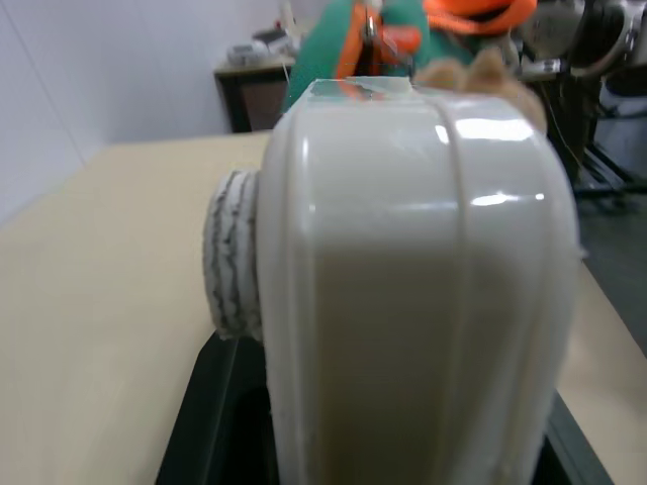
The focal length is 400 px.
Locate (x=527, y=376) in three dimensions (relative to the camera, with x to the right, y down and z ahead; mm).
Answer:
(32, 21, 61)

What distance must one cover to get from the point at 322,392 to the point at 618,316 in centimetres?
42.8

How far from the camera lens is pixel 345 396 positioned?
61mm

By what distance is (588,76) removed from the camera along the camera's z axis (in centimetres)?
34.4

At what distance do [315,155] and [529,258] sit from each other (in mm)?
34

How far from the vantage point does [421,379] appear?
61 mm

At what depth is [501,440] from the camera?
64 millimetres

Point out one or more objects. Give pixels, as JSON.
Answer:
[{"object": "backpack", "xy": [344, 45]}]

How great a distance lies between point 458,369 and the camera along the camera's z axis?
0.197 ft

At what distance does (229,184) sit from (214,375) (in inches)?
1.22

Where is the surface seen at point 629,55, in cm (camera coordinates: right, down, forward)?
(25.6, -15.8, 32.7)

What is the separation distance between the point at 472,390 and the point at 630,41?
39.6 centimetres

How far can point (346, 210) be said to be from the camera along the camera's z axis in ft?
0.185

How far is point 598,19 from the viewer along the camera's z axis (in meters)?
0.317

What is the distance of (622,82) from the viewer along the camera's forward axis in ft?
1.151
